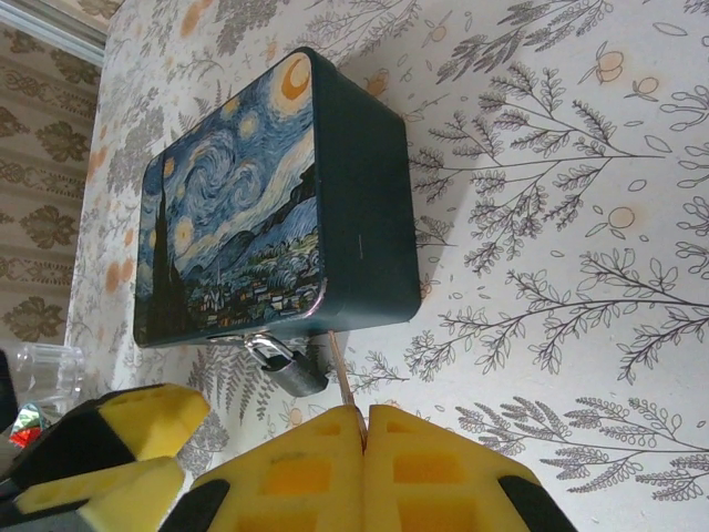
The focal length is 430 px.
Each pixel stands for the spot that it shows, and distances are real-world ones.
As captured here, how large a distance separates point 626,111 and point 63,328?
752 mm

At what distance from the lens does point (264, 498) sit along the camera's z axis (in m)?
0.060

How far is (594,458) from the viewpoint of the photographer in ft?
0.542

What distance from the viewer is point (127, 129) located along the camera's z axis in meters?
0.549

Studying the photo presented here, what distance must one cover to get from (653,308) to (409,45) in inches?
7.70

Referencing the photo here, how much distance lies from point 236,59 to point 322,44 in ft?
0.393

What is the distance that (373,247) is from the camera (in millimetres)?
199

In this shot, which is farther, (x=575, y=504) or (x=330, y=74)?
(x=330, y=74)

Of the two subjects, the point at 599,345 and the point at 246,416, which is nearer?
the point at 599,345

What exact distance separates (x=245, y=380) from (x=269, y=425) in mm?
40

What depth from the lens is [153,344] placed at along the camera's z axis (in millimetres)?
256

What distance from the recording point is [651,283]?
162mm

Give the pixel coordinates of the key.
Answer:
[339, 371]

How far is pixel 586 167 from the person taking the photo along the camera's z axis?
0.184 metres

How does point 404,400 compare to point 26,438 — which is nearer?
point 404,400

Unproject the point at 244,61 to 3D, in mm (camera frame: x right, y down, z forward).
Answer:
(-102, -183, 385)

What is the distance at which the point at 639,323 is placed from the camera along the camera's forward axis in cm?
16.3

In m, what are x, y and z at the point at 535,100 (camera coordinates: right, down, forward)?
(0.084, -0.078, 0.203)
